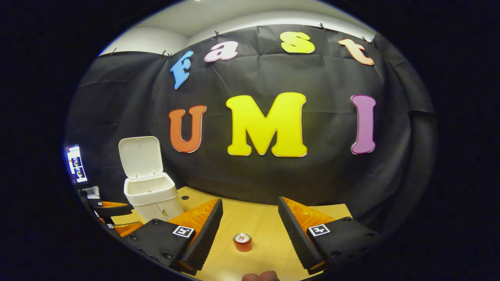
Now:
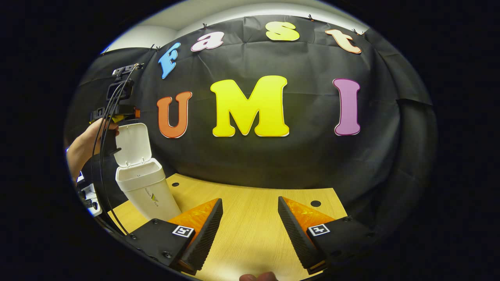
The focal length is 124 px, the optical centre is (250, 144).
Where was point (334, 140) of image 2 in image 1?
[351, 159]
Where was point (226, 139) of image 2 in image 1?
[242, 157]
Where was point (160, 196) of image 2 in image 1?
[171, 211]
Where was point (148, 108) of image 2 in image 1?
[159, 119]
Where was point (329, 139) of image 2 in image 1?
[345, 158]
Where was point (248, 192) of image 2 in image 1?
[261, 210]
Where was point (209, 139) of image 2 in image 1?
[223, 155]
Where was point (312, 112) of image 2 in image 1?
[330, 131]
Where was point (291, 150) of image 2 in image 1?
[308, 169]
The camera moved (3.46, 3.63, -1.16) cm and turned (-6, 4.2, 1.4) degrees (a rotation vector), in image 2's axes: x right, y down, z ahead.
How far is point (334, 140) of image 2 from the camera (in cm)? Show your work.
Same point in image 1: (351, 159)
Lens distortion: too large to triangulate
Depth by eye: about 46.1 cm
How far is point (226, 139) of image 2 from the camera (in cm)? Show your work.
Same point in image 1: (242, 157)
Lens distortion: small
Without the rotation = (242, 157) rotated by (6, -4.2, -1.4) degrees = (233, 144)
Shift in x = 233 - 226 = 7 px, too small to triangulate
Depth by eye: about 58.0 cm
